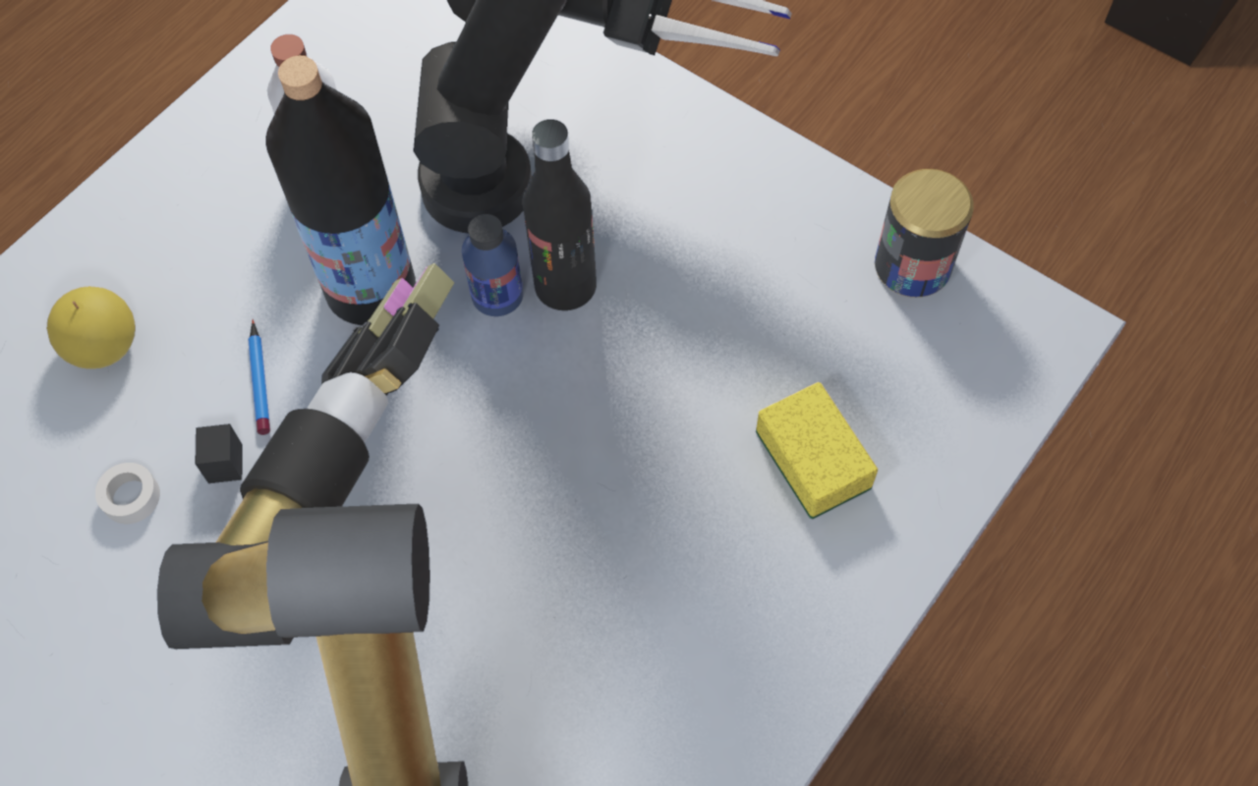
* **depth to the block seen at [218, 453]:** 1.2 meters
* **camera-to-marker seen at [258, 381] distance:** 1.3 meters
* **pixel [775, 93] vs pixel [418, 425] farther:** pixel [775, 93]
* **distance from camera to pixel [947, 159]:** 2.2 meters
